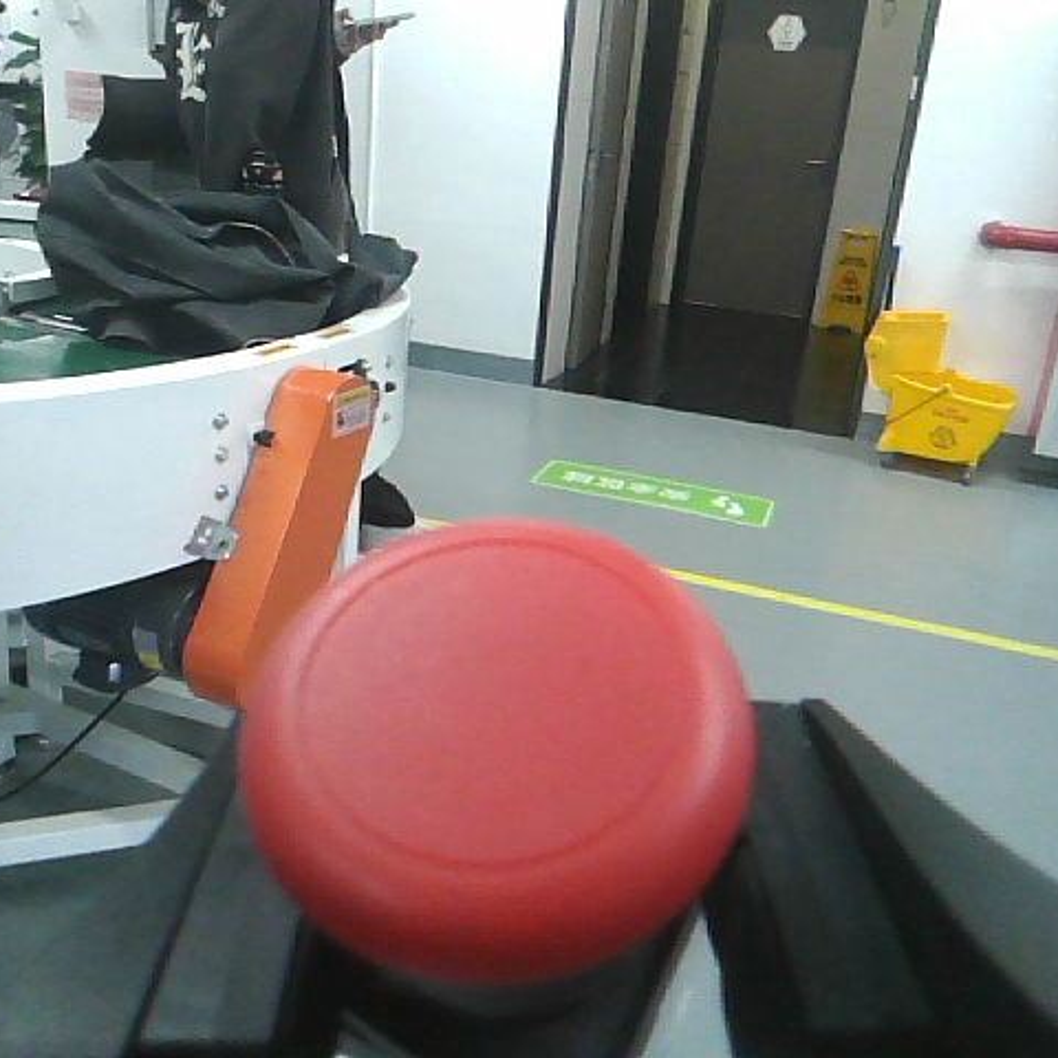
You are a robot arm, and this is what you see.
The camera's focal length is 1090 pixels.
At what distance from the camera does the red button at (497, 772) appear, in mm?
About 74 millimeters

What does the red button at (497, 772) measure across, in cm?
About 3.7 centimeters

